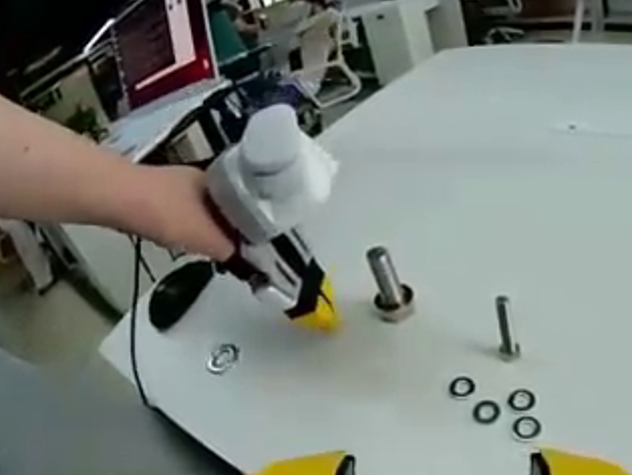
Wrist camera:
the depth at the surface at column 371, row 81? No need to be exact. That's 392 centimetres.
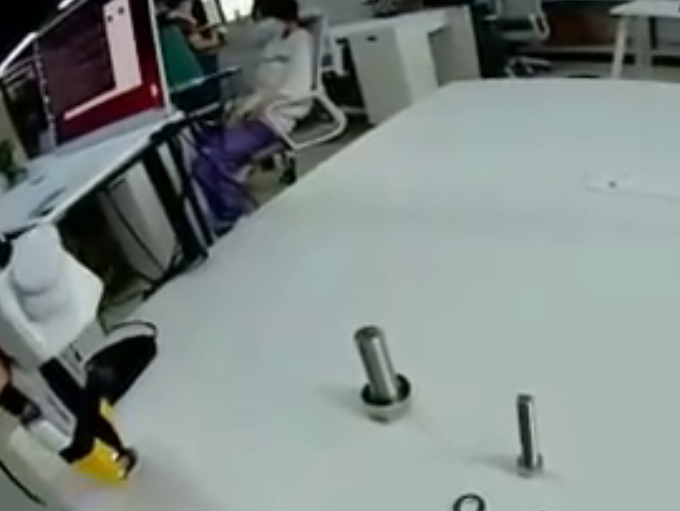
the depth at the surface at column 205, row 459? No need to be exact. That's 38 centimetres.
